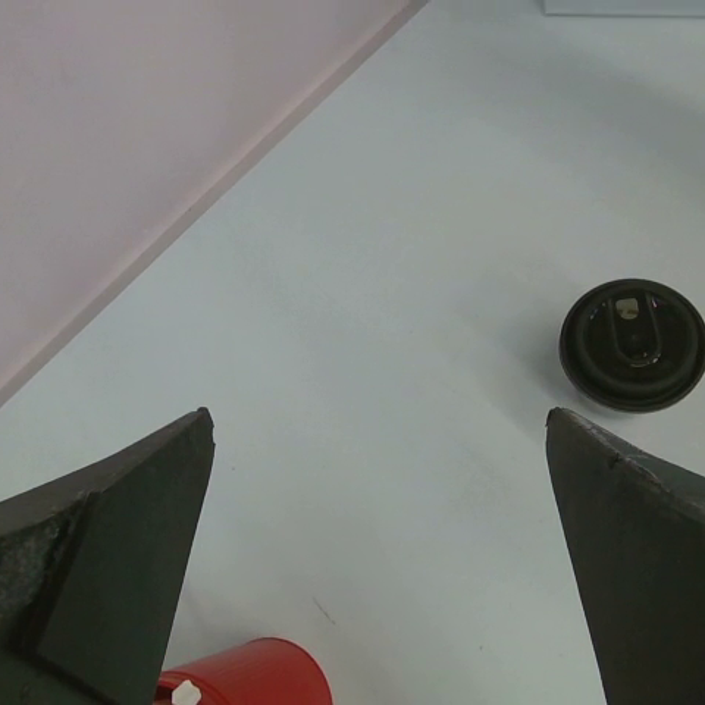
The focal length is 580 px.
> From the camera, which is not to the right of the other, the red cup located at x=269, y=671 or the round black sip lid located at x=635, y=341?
The red cup.
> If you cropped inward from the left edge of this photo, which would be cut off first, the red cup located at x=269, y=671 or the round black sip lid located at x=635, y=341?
The red cup.
